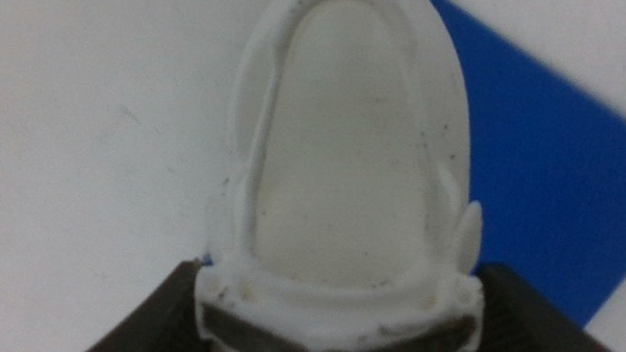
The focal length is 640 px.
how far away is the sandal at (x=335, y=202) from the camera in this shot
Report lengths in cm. 15.2 cm
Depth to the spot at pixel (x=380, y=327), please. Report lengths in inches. 4.3 in
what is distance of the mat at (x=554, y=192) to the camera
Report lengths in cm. 18.3 cm
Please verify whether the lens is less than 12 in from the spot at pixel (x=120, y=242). Yep
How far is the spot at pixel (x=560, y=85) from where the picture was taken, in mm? 178 mm
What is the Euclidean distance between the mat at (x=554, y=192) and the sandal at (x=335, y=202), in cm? 7.0 cm
